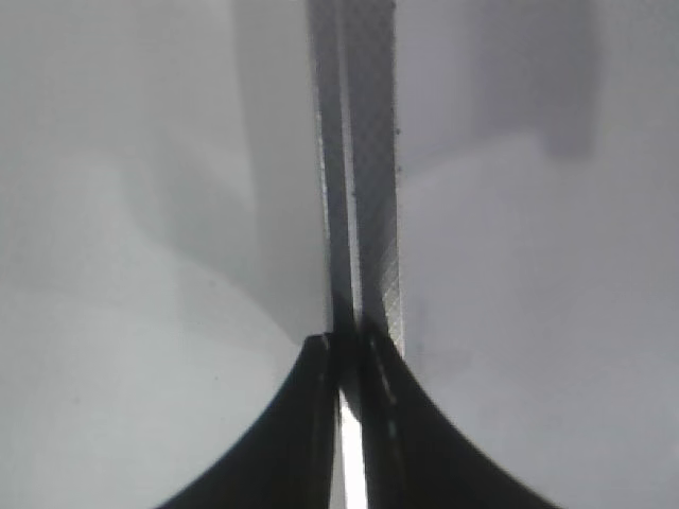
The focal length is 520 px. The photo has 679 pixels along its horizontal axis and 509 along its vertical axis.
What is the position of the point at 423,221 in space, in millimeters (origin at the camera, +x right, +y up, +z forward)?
(18, 4, 114)

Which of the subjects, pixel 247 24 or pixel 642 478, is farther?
pixel 642 478

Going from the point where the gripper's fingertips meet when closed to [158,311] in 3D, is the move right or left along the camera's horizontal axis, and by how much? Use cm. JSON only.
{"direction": "left", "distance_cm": 4.4}

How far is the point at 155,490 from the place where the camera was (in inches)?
5.41

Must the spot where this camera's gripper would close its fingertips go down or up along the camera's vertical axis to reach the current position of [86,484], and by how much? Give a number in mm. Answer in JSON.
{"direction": "down", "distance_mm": 28}

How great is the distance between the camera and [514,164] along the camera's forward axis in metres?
0.111

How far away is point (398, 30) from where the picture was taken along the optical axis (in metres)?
0.102

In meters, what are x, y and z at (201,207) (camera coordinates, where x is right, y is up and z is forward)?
(-0.030, 0.006, 0.113)

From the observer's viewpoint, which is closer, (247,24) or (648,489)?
(247,24)

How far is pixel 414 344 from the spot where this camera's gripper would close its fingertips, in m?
0.018

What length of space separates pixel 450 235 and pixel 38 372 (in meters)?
0.102

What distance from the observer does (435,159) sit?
0.110 m

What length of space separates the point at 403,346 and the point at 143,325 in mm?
61

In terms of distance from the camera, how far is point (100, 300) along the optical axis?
12.1 cm

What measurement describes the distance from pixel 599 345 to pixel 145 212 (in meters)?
0.110

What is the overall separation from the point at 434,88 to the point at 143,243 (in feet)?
0.235

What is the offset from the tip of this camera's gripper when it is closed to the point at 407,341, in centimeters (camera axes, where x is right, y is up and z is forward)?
(1.3, 1.1, 0.3)

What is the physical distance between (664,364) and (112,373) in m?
0.133

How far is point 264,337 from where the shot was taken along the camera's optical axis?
4.87 inches

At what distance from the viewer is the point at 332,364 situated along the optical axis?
10.4 centimetres

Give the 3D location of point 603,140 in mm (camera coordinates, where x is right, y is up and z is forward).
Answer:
(56, 20, 111)

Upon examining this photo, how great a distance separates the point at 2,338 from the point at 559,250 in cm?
13.0

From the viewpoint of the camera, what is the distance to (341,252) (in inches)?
4.42

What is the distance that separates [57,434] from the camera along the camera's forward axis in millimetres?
131
